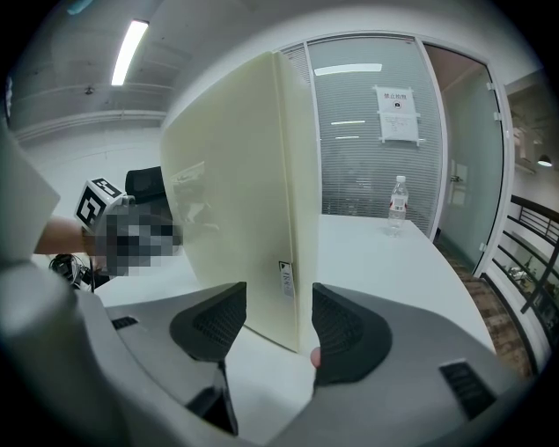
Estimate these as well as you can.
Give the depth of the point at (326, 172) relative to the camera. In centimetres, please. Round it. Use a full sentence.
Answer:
Looking through the camera, the point at (326, 172) is about 110 cm away.
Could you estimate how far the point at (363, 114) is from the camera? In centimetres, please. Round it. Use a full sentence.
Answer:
The z-distance from the camera to the point at (363, 114) is 79 cm.
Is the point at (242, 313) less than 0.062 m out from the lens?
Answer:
No
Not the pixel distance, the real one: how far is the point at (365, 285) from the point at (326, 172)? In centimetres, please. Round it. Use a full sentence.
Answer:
As the crow flies, the point at (365, 285) to the point at (326, 172) is 106 cm.
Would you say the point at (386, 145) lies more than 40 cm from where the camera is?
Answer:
Yes
